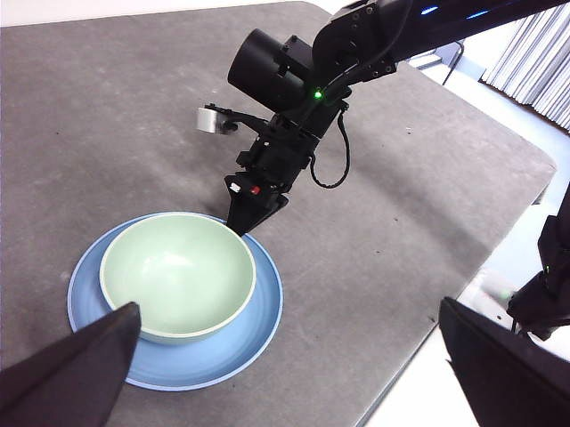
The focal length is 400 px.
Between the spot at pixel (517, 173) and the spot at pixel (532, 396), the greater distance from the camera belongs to the spot at pixel (517, 173).
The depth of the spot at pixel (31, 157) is 48.8 cm.
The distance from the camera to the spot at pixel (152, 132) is 58.1 cm.
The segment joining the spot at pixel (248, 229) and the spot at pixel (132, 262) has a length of 12.4 cm.
